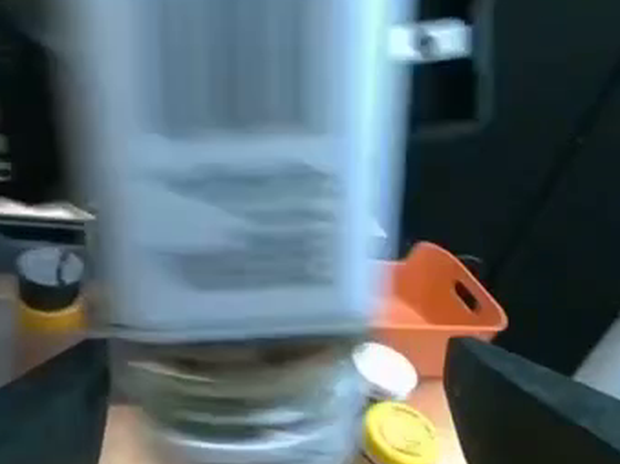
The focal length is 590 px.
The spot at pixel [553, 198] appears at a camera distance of 61.5 in.
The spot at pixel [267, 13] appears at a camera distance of 3.0 in.
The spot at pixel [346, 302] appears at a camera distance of 3.5 in.
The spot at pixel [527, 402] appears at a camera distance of 3.4 in.
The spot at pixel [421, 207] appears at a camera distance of 57.8 in.
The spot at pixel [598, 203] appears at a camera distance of 64.0 in.
